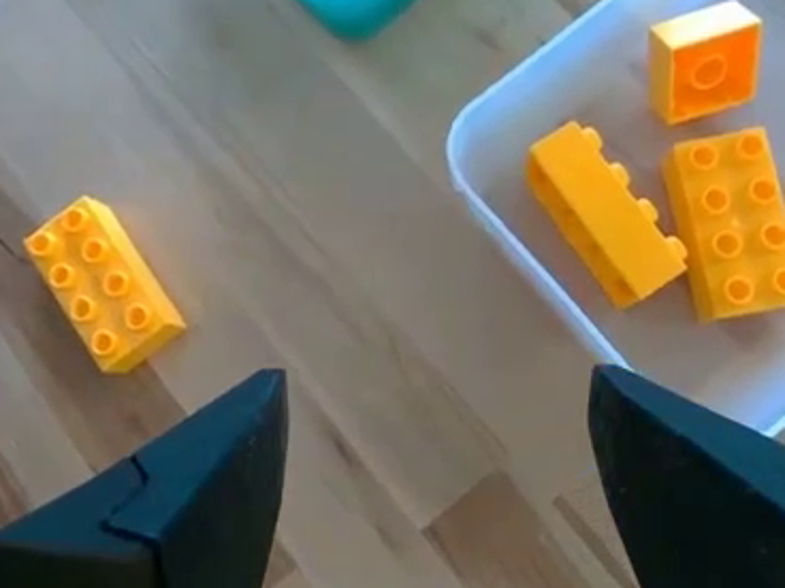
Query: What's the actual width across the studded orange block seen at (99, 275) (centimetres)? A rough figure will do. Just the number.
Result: 3
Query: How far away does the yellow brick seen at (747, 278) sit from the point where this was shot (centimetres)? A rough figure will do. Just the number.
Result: 23
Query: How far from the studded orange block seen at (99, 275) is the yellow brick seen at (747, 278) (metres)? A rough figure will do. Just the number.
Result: 0.24
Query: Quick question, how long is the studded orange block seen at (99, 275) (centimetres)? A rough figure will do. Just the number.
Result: 7
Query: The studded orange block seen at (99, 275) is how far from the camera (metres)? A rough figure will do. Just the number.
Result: 0.27
